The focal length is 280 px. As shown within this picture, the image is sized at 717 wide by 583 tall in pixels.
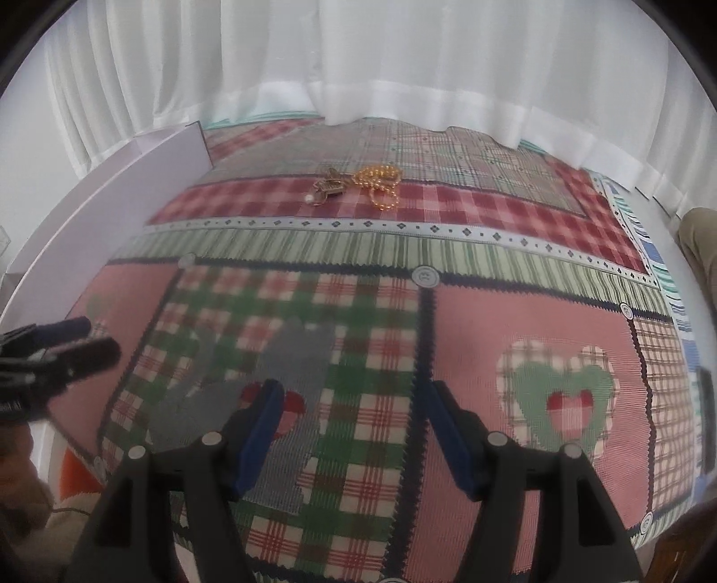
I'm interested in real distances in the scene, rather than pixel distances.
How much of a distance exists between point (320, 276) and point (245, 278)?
7.2 centimetres

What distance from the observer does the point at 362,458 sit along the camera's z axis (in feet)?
0.496

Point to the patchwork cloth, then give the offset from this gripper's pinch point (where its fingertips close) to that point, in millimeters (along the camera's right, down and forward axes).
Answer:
(493, 260), offset (131, -83, 105)

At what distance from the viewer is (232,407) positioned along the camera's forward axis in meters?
0.172

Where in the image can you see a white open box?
(112,189)

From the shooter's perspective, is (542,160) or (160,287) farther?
(542,160)

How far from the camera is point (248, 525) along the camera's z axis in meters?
0.123

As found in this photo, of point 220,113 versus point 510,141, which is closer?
point 510,141

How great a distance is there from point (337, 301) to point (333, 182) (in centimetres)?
17.4

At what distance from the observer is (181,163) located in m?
0.332

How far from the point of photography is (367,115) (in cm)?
46.8

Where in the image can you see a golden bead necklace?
(381, 181)

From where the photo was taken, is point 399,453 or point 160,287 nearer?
point 399,453

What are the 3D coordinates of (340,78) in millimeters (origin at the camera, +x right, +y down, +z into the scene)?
(-24, -428, 375)

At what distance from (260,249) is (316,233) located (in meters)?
0.059

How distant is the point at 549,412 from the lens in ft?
0.498

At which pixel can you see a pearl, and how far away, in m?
[309,199], 0.294 m

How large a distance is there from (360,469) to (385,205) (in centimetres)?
25.6

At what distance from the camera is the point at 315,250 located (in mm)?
254

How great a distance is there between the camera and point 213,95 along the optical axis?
48.9 centimetres

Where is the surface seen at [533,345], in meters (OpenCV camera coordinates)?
(0.142, 0.028, 0.182)
